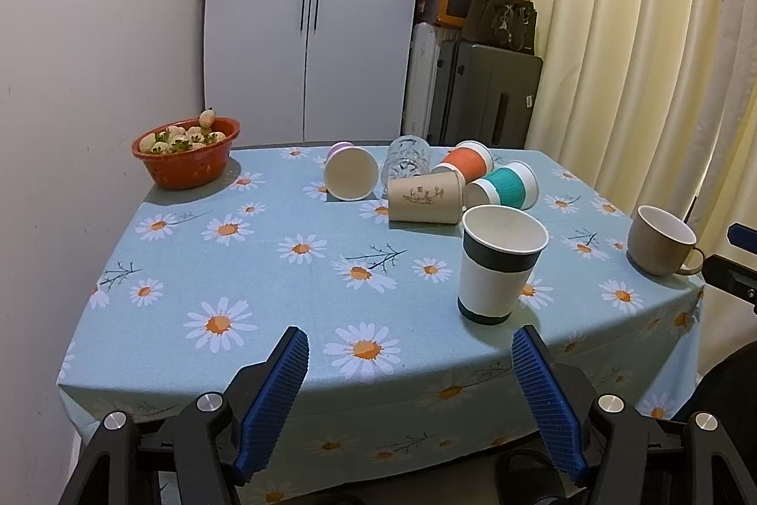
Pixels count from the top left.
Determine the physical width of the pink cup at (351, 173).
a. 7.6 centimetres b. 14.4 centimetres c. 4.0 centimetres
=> a
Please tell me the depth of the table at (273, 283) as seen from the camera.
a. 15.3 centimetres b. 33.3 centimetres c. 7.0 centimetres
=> b
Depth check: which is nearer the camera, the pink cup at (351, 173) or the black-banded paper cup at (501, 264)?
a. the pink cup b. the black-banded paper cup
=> b
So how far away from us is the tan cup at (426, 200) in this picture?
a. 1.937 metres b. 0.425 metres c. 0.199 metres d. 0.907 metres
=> b
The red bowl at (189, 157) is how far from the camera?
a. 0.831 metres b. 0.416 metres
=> b
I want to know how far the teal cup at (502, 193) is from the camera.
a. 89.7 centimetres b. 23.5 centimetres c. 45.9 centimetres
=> c
